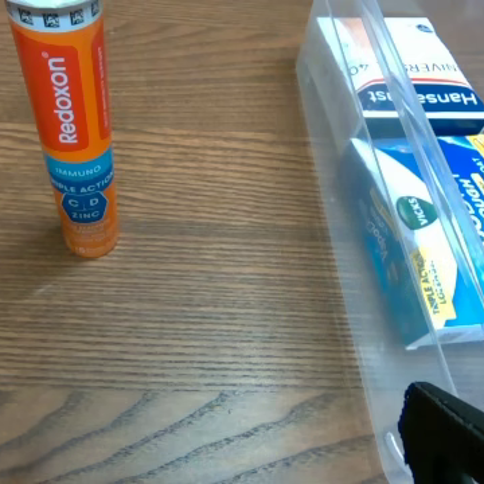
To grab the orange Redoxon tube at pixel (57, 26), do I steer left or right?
left
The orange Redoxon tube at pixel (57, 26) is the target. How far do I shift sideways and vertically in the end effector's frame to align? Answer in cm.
left 3.6, then up 7.3
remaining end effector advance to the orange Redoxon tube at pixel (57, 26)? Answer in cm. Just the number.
6.3
